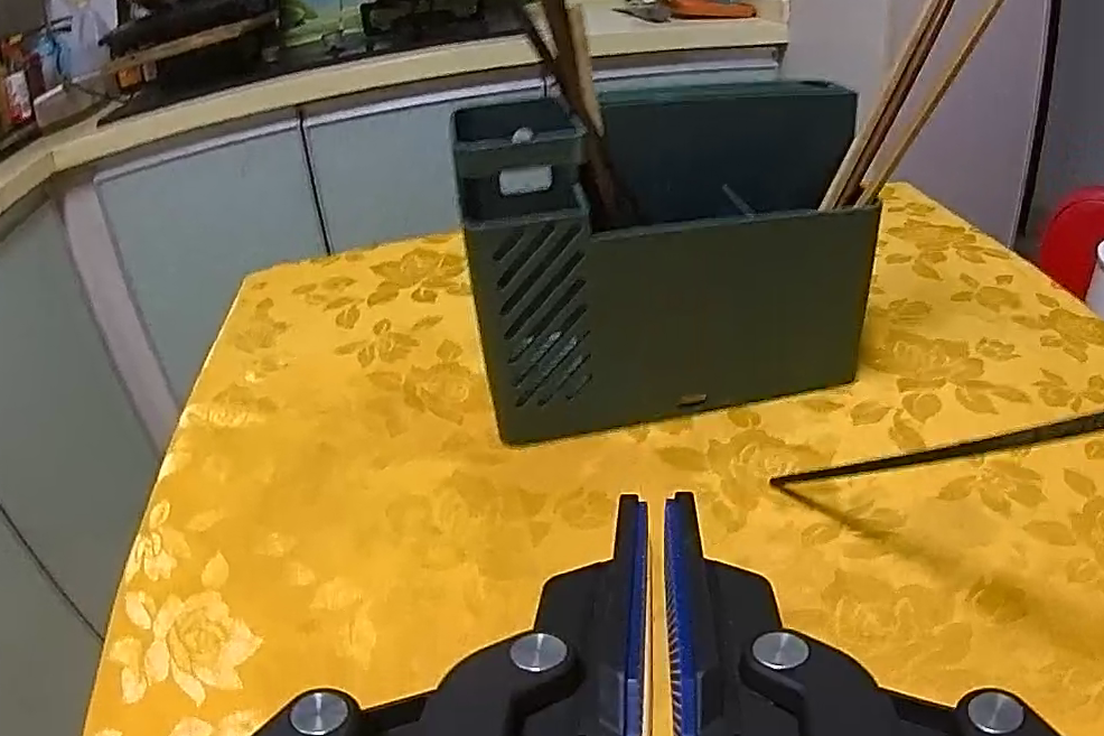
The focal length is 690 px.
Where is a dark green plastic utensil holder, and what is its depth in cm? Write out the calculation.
Location: (736, 290)
Endpoints: (651, 88), (700, 409)
Size in pixels = √((700 − 651)² + (409 − 88)²) = 325 px
Physical size ≈ 17.1 cm
Depth = focal length × physical size / size in pixels = 690 × 17.1 / 325 = 36.3 cm
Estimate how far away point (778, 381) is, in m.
0.38
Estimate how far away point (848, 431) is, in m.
0.36
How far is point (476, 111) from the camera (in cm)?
33.2
